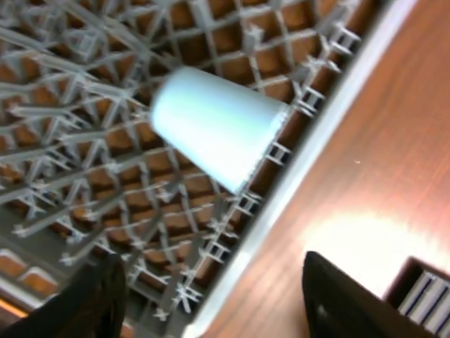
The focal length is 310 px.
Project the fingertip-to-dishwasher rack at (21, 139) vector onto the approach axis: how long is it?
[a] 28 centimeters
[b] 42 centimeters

[a]

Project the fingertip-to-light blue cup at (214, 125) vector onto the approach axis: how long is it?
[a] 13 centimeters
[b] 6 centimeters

[a]

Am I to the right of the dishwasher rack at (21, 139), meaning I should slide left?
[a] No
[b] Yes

[b]

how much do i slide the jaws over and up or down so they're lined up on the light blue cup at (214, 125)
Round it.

Right by 0 centimeters, up by 1 centimeter.

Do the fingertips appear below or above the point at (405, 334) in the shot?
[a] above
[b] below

[a]

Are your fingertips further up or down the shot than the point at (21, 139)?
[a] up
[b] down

[b]

